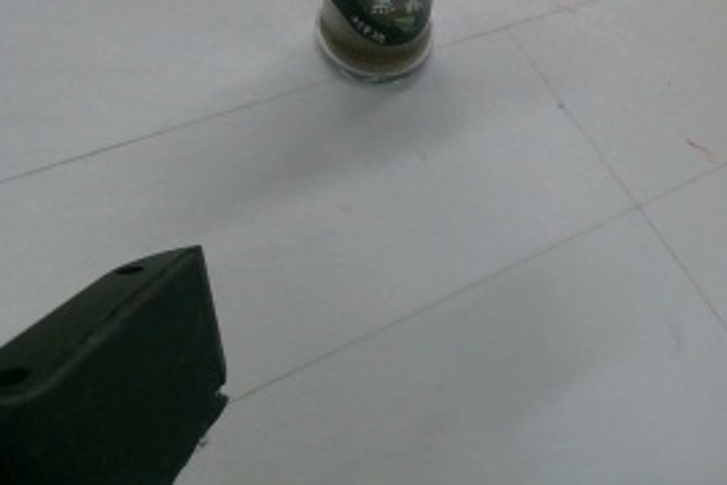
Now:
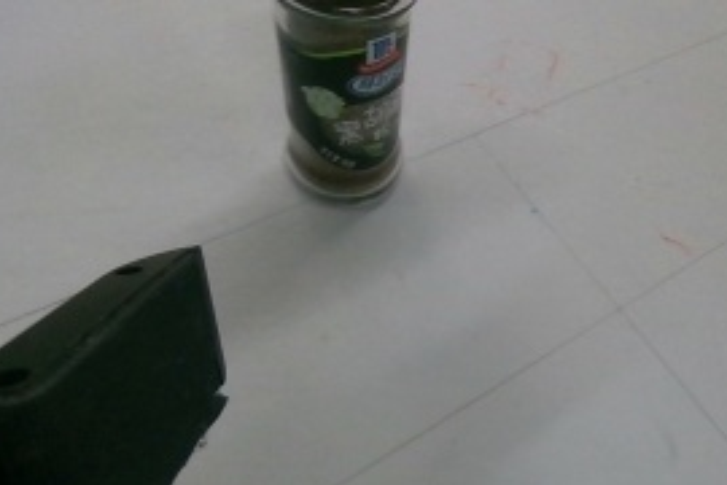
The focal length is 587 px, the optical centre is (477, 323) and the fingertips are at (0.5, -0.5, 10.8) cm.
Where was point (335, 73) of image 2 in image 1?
out of view
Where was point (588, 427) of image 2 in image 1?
[597, 313]
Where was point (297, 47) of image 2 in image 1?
out of view
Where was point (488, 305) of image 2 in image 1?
[508, 192]
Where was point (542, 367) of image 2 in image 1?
[557, 254]
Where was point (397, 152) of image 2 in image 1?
[427, 33]
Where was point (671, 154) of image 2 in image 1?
[705, 62]
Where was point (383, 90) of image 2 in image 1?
out of view
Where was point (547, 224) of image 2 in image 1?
[573, 121]
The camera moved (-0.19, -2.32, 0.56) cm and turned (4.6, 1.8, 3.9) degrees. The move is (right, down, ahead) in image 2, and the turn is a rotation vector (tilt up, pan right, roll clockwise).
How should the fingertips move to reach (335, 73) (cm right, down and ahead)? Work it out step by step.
Same point in image 1: out of view, so can't triangulate
Depth by eye ≈ 16.1 cm
Right of the camera = (x − centre x) × depth ÷ focal length = (335 − 477) × 16.1 ÷ 587 = -3.9 cm
Down from the camera = (y − centre y) × depth ÷ focal length = (73 − 323) × 16.1 ÷ 587 = -6.9 cm
From the fingertips = (right, down, depth) − fingertips = (-3.9, -6.9, 16.1) − (0.5, -0.5, 10.8) = (-4.4, -6.4, 5.3) cm
Would the fingertips close on that exact spot? no
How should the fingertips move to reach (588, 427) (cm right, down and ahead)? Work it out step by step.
Same point in image 1: (597, 313)
Lens distortion: small
Without the rotation = (597, 313) rotated by (-4.6, -1.8, -3.9) degrees = (579, 353)
Parallax in y = 353 − 427 = -74 px
Pixels from centre = 353 − 323 = 30 px
Depth = (focal length × move down − pixels from centre × move ahead) ÷ parallax = (587 × (-2.32) − 30 × 0.56) ÷ (-74) = (-1361.84 − 16.8) ÷ (-74) = -1378.64 ÷ (-74) = 18.6 cm
Right of the camera = (x − centre x) × depth ÷ focal length = (588 − 477) × 18.6 ÷ 587 = 3.5 cm
Down from the camera = (y − centre y) × depth ÷ focal length = (427 − 323) × 18.6 ÷ 587 = 3.3 cm
From the fingertips = (right, down, depth) − fingertips = (3.5, 3.3, 18.6) − (0.5, -0.5, 10.8) = (3.0, 3.8, 7.8) cm
Would the fingertips close on that exact spot? no
